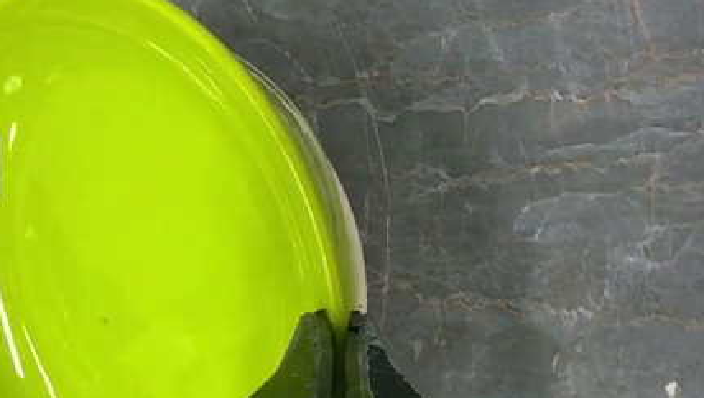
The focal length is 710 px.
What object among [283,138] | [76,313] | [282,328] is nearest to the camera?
[283,138]

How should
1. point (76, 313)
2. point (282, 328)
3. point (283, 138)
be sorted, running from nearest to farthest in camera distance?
1. point (283, 138)
2. point (282, 328)
3. point (76, 313)

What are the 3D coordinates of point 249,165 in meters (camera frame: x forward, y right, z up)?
(0.160, -0.023, 0.007)

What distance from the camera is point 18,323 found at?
0.656 feet

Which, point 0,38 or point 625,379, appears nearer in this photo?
point 0,38

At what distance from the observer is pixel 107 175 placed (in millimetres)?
184

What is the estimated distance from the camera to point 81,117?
18.3cm

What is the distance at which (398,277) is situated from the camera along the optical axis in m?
0.209

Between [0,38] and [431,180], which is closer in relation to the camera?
[0,38]

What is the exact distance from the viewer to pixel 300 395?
0.096 m

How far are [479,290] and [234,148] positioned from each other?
0.085 metres

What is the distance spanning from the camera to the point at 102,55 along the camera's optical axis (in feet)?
0.570

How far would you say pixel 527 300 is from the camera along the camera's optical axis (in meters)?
0.203

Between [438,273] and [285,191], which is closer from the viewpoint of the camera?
[285,191]

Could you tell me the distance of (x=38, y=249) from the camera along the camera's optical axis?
19.8 cm

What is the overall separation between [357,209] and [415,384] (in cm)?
5.4

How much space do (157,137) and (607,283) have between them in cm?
12.8

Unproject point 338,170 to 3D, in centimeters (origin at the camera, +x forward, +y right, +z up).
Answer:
(21.2, -0.4, 0.8)

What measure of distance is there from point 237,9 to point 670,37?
0.123 metres

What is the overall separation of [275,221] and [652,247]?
0.355 feet

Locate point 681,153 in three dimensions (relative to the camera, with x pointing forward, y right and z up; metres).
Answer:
(0.196, 0.091, 0.012)

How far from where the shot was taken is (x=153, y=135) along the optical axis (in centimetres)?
17.5

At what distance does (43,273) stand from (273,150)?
97 millimetres
